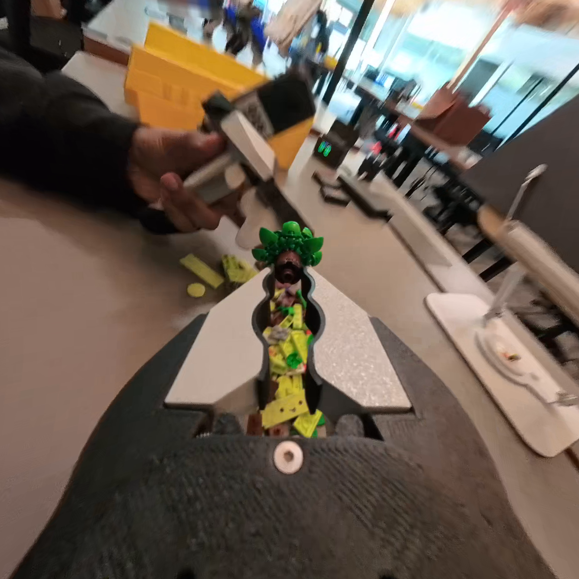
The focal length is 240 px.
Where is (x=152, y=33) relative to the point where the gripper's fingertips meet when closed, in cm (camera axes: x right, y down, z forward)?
(-24.8, -44.9, 28.6)

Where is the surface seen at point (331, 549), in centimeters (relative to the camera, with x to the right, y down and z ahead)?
(0.7, 4.2, 3.9)

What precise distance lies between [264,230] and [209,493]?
125 millimetres

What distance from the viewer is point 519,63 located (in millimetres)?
4630

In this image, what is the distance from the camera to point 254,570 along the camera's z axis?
3.7cm

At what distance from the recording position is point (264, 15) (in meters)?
3.64

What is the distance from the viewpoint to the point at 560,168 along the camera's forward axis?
0.940 ft

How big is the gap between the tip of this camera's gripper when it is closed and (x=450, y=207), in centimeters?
190.1

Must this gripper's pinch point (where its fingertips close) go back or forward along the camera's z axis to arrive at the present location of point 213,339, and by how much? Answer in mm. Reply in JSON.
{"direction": "back", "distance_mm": 70}

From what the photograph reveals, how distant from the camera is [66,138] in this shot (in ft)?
0.72

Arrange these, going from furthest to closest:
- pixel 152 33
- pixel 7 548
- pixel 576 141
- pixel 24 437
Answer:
pixel 152 33 > pixel 576 141 > pixel 24 437 > pixel 7 548

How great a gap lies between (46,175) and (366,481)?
0.35 m

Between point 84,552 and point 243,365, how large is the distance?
0.04 meters

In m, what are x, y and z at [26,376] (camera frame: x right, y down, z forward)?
(-0.162, 0.054, 0.150)

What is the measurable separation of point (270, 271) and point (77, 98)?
271mm

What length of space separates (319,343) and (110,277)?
0.21 m

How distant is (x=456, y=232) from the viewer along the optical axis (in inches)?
118.64

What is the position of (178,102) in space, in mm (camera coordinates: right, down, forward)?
(-169, -286, 373)

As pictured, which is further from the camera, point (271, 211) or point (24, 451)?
point (271, 211)

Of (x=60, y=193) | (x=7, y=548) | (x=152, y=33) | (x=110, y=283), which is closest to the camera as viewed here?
(x=7, y=548)

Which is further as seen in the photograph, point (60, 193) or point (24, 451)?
point (60, 193)

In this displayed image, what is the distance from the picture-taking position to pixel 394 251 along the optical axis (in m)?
0.45

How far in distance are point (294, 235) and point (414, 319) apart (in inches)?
10.52

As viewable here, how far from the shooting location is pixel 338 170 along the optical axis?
63.2 centimetres

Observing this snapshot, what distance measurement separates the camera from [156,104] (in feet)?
1.21

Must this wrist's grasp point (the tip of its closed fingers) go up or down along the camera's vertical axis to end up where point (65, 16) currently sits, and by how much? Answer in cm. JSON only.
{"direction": "up", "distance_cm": 116.2}
